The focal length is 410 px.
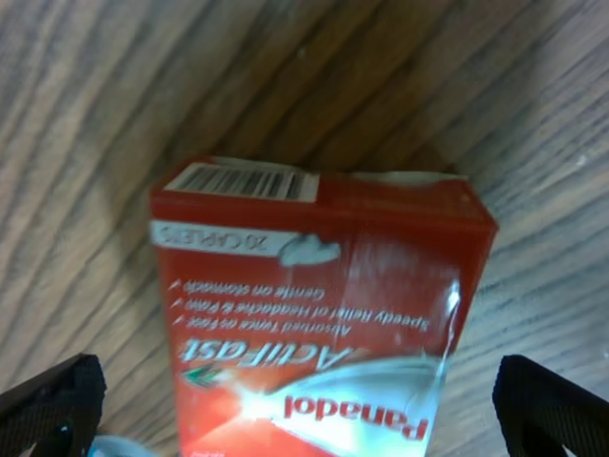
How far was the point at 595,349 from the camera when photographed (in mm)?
128

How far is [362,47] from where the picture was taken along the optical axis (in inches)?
3.65

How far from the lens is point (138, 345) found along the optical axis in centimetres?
14.4

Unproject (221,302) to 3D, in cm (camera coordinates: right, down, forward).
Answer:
(-1.8, 1.6, 9.1)

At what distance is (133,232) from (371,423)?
0.279 ft

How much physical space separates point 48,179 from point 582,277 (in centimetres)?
15.3

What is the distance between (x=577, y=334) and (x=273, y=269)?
100mm

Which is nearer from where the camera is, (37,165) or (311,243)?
(311,243)

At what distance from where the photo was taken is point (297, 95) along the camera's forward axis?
0.099 metres

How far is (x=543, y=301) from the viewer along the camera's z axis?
12.1cm

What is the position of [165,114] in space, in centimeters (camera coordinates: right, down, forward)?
(-3.5, -2.9, 10.3)

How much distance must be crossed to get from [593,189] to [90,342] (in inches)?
6.38

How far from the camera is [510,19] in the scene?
0.288 ft

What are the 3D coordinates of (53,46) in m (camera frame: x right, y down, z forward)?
(-0.061, -0.044, 0.097)

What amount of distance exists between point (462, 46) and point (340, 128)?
0.032 m

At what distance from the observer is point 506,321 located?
12.6 centimetres

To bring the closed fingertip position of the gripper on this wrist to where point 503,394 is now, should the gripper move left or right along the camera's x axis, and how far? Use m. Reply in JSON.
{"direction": "right", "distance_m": 0.047}

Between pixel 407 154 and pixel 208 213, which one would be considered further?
pixel 407 154

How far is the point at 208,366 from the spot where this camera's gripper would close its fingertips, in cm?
2.2

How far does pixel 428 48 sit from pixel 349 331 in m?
0.065

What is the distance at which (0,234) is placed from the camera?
125 mm

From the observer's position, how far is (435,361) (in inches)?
3.70

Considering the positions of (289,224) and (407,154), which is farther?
(407,154)

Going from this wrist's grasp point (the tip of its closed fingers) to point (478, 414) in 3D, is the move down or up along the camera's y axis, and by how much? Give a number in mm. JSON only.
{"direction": "down", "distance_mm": 31}

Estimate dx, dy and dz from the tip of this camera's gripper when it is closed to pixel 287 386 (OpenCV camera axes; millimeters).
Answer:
(-1, 5, 8)
